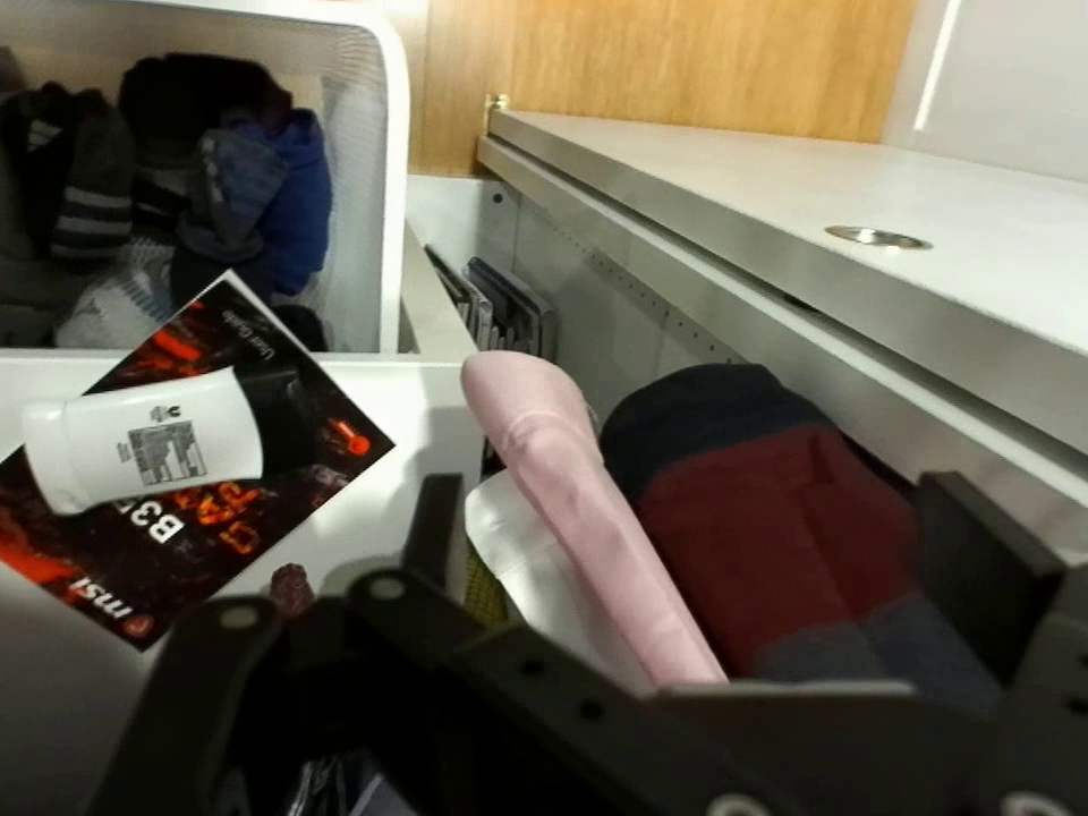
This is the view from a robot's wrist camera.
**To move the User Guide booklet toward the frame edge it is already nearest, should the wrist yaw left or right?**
Right

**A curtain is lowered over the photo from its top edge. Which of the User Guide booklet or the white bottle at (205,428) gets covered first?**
The white bottle

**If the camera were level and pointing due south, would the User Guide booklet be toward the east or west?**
East

